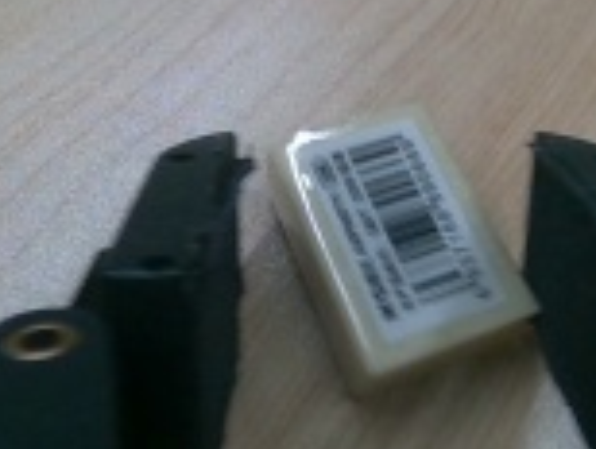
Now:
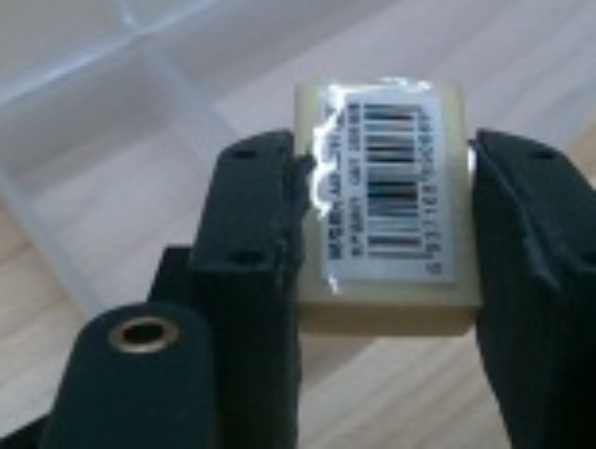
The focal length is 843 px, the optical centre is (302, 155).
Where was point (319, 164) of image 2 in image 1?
moved
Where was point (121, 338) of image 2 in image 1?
on the gripper
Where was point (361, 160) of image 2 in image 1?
moved
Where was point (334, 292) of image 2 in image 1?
moved
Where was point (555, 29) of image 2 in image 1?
out of view
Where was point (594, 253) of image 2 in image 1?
on the gripper
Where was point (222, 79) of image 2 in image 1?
out of view
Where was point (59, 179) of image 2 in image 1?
out of view
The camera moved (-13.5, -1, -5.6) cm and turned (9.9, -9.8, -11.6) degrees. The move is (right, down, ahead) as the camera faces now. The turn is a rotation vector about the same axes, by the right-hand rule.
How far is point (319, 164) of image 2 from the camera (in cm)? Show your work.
Same point in image 1: it moved, so can't triangulate
Estimated depth ≈ 10.8 cm
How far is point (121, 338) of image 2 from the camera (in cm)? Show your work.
Same point in image 1: it moves with the camera, so can't triangulate
Estimated depth ≈ 7.1 cm
